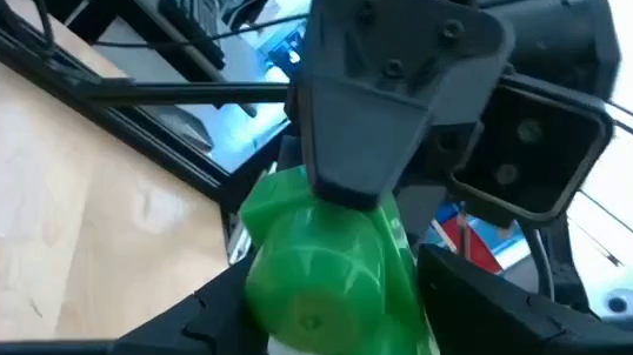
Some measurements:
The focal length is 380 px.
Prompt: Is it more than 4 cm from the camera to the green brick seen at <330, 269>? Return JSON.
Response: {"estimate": true}

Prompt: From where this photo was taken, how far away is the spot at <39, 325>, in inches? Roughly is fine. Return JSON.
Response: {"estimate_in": 9}

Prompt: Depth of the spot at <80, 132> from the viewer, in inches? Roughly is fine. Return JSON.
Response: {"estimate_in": 16}

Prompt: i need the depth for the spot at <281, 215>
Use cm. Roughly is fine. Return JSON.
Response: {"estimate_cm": 8}

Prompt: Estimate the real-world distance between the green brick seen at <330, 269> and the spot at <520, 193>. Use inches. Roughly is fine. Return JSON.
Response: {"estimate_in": 4}

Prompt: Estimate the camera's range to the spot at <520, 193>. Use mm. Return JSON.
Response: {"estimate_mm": 149}

